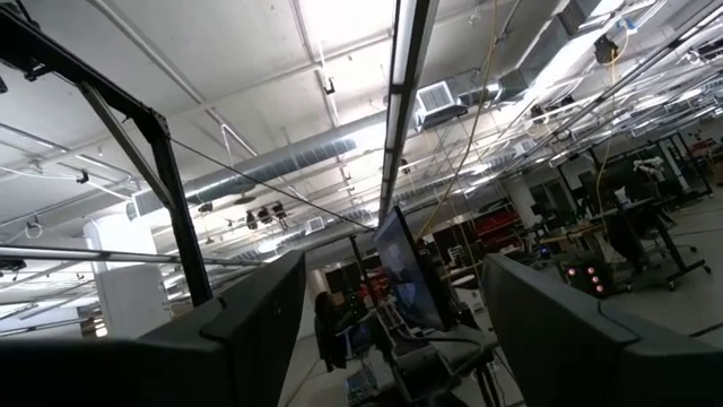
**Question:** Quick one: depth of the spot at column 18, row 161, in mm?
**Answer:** 2836 mm.

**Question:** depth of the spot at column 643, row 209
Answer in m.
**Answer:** 4.416 m.

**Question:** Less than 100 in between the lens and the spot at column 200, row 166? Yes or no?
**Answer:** No.

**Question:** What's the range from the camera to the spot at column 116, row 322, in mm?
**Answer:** 3576 mm.

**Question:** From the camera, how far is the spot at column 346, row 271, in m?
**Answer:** 5.230 m.

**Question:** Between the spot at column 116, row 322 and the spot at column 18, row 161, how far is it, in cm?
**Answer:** 169.3 cm.

